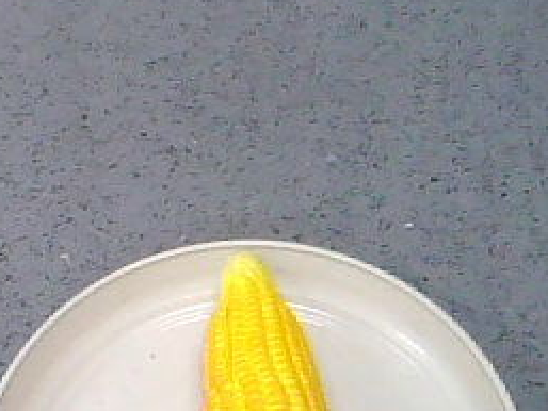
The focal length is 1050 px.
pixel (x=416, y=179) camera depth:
49 centimetres
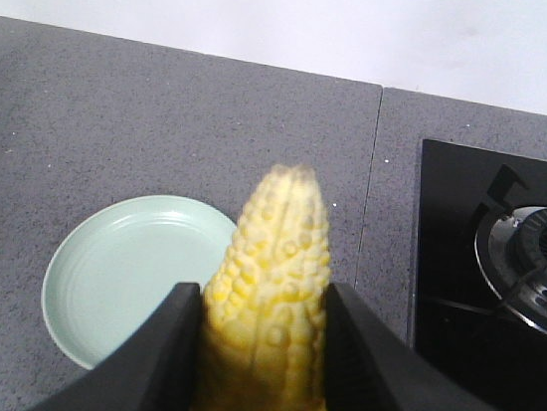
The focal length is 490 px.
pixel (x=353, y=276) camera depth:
52 centimetres
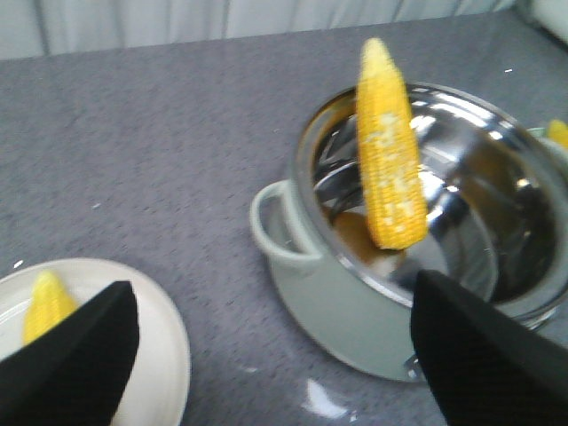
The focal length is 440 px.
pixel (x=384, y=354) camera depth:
32 centimetres
